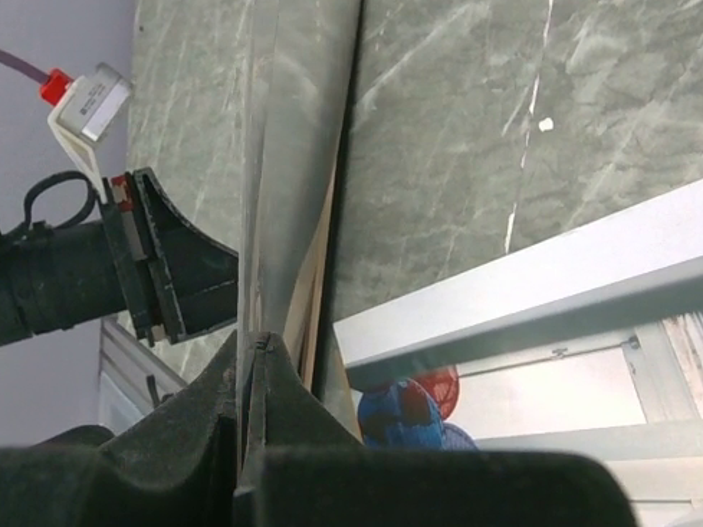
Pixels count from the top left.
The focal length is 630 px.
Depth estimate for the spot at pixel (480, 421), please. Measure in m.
0.316 m
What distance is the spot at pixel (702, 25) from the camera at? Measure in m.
0.243 m
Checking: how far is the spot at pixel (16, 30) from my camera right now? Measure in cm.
60.0 cm
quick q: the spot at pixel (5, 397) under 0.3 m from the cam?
nope
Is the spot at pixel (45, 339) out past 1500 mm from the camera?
nope
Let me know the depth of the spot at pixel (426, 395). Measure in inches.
13.5 in
